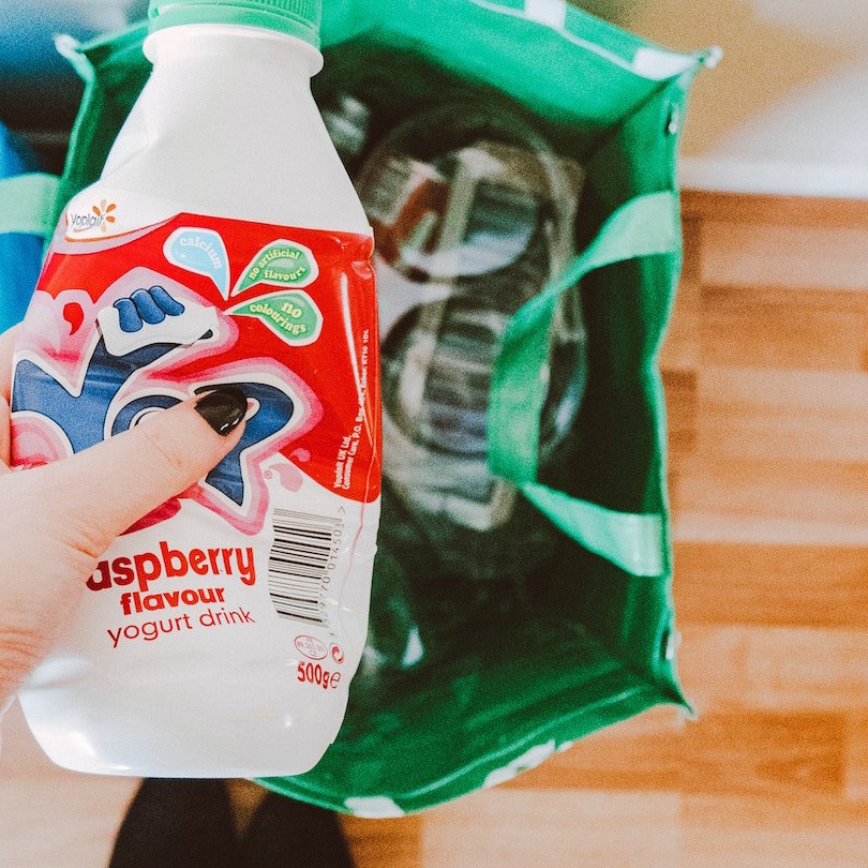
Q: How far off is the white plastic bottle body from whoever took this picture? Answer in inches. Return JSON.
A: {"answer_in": 12.2}
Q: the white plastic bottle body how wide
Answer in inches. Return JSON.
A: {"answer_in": 3.6}
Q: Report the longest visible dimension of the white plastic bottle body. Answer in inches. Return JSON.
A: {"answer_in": 7.1}
